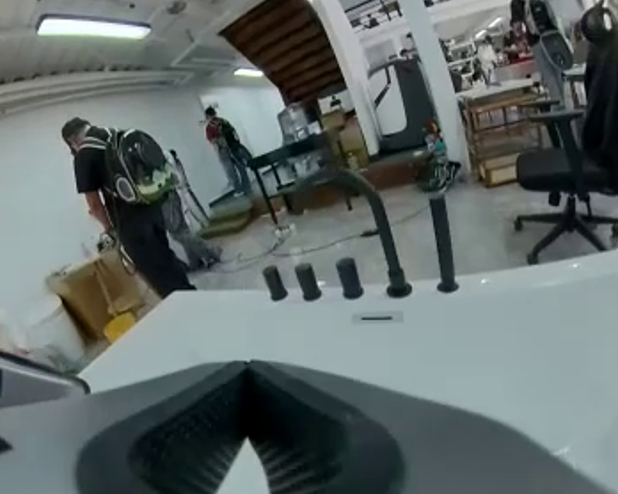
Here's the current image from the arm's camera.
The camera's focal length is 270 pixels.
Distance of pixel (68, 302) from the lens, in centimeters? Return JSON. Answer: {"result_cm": 168.7}
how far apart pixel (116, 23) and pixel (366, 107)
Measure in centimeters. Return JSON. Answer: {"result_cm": 269.3}
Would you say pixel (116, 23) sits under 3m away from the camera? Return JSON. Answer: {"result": true}
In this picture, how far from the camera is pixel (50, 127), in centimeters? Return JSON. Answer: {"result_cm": 194.6}
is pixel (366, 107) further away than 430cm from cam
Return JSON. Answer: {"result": false}
